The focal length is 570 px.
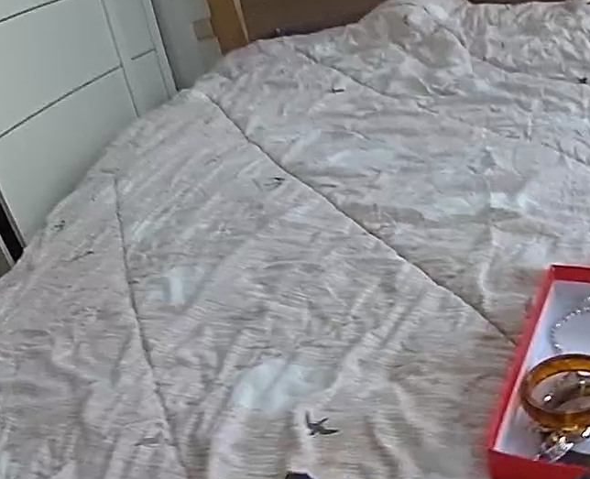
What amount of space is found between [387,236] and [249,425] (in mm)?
282

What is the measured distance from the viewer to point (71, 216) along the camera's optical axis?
112.2 centimetres

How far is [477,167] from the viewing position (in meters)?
0.728

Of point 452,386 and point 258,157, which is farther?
point 258,157

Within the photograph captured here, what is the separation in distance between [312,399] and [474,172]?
1.359ft

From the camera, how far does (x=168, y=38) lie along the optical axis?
6.992 ft

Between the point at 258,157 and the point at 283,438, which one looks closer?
the point at 283,438

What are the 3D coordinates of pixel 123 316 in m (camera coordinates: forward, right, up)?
(0.674, -0.216, -0.086)

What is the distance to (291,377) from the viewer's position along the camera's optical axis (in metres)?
0.479

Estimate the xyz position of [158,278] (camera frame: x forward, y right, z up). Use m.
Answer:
(0.723, -0.179, -0.046)

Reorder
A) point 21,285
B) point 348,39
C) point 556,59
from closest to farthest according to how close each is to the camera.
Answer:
point 21,285, point 556,59, point 348,39

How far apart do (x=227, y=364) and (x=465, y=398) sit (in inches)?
9.20

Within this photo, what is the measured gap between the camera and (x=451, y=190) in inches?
26.98

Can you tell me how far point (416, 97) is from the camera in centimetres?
107.6

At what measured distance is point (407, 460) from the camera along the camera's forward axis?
36.0 centimetres

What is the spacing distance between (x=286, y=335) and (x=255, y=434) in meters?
0.119

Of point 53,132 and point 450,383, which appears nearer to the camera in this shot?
point 450,383

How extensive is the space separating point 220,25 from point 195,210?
134.4 centimetres

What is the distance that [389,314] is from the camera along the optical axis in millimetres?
504

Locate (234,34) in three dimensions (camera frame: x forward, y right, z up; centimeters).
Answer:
(198.3, -25.6, 75.4)

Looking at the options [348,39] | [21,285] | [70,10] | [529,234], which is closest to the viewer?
[529,234]

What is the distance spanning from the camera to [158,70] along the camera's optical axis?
208.2cm

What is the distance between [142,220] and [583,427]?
78.9 cm
